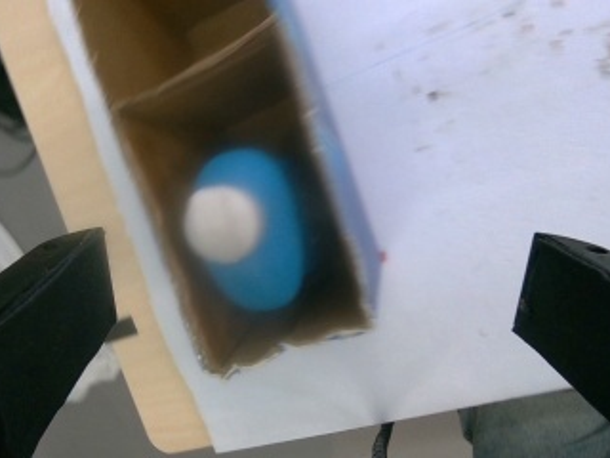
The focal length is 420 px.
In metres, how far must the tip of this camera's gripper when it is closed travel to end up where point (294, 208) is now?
0.096

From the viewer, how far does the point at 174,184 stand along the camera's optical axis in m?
0.243

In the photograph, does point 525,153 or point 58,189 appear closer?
point 525,153

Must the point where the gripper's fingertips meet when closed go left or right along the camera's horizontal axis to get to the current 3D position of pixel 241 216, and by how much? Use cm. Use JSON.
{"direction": "left", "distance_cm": 2.8}

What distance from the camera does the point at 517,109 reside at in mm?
327

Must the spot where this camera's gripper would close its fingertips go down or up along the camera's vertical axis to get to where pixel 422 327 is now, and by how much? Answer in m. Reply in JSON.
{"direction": "down", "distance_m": 0.081}

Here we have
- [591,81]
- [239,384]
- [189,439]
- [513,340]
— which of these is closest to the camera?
[591,81]

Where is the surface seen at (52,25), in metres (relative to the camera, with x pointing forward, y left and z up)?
(0.401, 0.258, 0.207)

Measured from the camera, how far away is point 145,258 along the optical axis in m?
0.405

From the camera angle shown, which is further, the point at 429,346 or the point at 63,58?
the point at 63,58

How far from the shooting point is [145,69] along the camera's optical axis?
0.853ft

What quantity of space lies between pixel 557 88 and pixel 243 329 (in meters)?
0.287

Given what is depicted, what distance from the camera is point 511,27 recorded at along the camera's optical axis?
320mm

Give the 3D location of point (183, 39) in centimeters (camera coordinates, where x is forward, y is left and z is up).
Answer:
(35.1, 10.5, 16.5)

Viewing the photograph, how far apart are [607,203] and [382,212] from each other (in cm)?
16.3

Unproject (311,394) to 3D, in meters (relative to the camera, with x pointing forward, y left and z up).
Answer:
(0.385, -0.005, -0.153)

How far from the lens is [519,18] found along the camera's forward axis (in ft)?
1.045

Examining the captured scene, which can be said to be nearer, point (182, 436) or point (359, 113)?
point (359, 113)

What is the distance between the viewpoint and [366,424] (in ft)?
1.246

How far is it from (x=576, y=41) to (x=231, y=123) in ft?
0.869

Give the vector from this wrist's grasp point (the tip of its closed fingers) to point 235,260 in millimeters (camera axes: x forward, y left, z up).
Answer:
(66, 32, -12)

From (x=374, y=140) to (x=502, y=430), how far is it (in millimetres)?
350

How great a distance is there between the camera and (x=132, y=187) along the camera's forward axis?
1.304 feet

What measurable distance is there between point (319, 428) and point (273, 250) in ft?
0.877

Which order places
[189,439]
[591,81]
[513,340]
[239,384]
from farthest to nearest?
[189,439], [239,384], [513,340], [591,81]

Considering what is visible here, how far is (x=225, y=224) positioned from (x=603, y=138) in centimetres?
29.9

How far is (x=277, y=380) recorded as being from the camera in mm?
390
